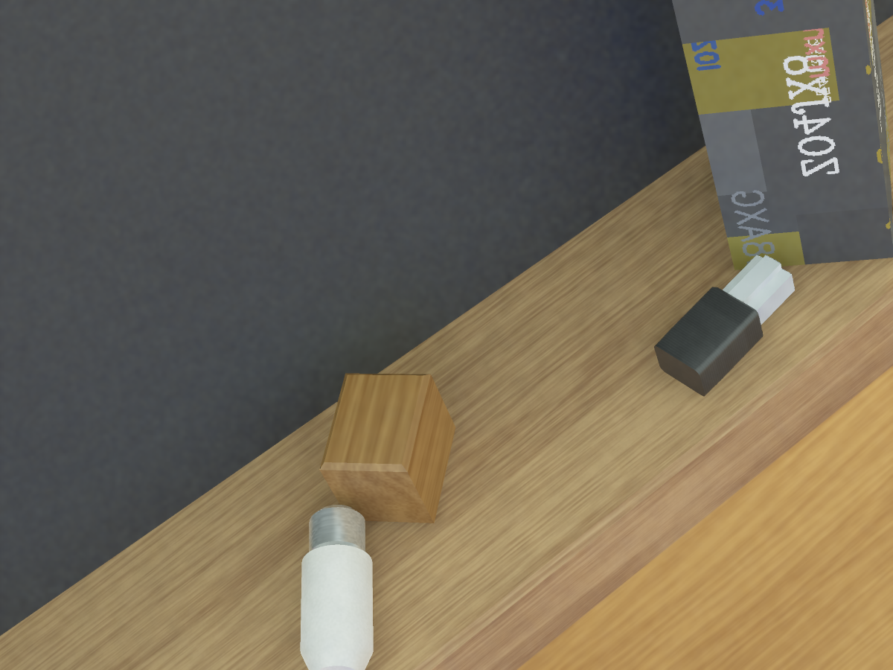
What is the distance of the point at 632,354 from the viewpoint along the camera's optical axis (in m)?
0.485

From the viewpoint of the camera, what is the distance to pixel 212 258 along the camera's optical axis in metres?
0.446

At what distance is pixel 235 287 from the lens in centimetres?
45.6

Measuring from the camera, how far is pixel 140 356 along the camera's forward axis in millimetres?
452

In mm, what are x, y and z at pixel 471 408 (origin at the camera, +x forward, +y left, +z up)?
(489, -7, -19)

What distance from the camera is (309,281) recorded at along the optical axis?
18.45 inches

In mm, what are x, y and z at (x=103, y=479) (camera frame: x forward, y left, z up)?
(471, 87, -37)

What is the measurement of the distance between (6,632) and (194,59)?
16.9 cm

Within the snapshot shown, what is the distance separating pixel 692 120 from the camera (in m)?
0.512

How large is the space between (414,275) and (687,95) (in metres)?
0.090

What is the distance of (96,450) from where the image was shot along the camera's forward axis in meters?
0.464

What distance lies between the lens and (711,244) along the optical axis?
19.69 inches

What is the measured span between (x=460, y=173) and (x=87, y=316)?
0.103 meters

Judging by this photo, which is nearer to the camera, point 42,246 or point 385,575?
point 42,246

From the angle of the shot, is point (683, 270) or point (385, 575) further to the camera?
point (683, 270)

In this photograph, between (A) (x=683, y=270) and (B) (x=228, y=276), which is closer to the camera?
(B) (x=228, y=276)

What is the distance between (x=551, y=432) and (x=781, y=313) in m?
0.067
